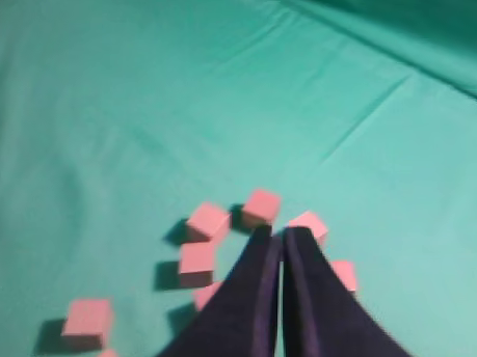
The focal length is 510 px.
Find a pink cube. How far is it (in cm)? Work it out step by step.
Location: (89, 320)
Edge pixels: (87, 299), (87, 349)
Apparent size = 349 − 299 = 50 px
Actual size ≈ 4.0 cm
Distance from the camera = focal length × actual size / apparent size = 510 × 4.0 / 50 = 40.8 cm
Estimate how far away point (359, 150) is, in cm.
62.5
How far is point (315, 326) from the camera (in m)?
0.076
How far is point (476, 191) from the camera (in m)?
0.589
